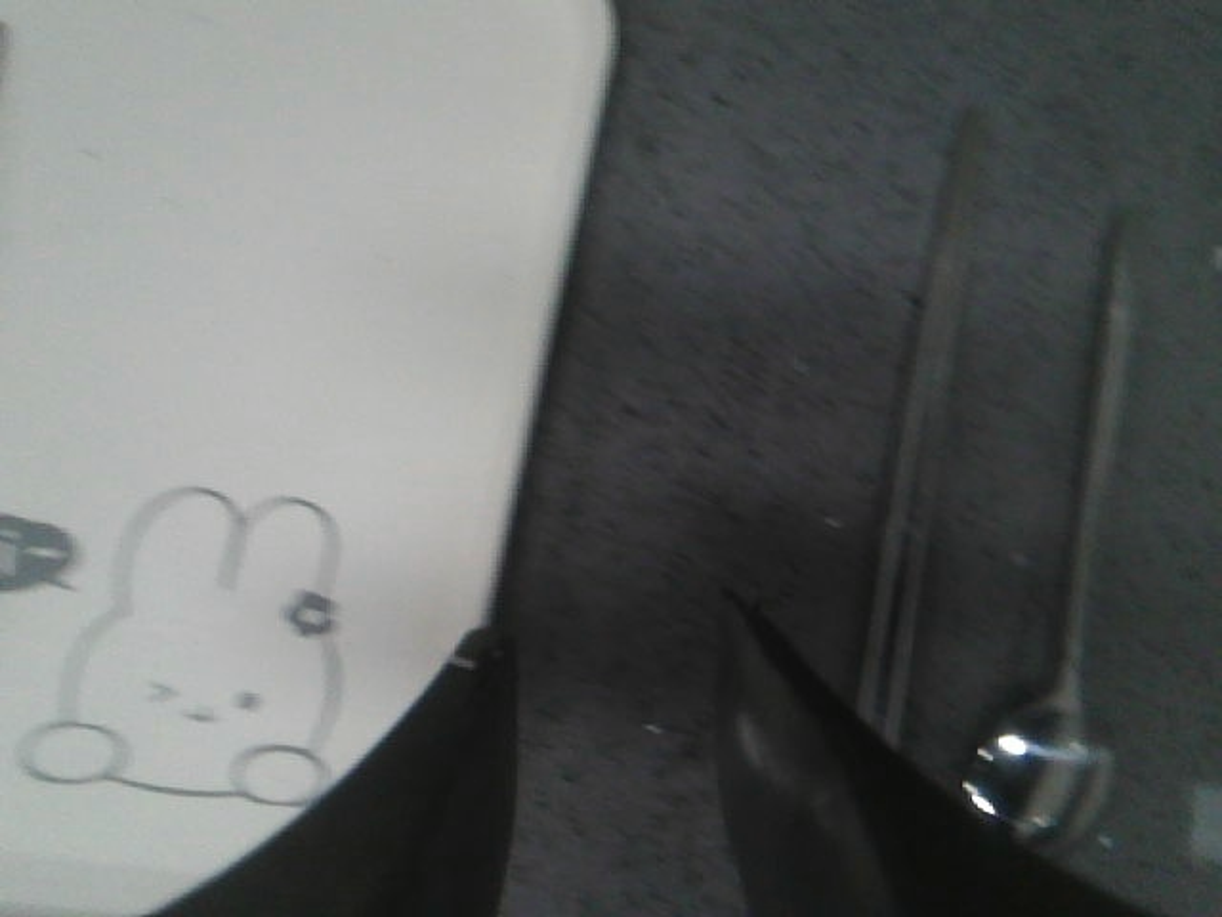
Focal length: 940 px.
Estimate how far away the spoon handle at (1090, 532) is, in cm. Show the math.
True size ≈ 13.7 cm
Endpoints: (1071, 703), (1126, 216)
Apparent size = √((1126 − 1071)² + (703 − 216)²) = 490 px
Distance from the camera = focal length × true size ÷ apparent size = 940 × 13.7 ÷ 490 = 26.3 cm
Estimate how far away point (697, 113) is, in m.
0.258
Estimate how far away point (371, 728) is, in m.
0.226
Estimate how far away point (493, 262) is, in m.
0.243
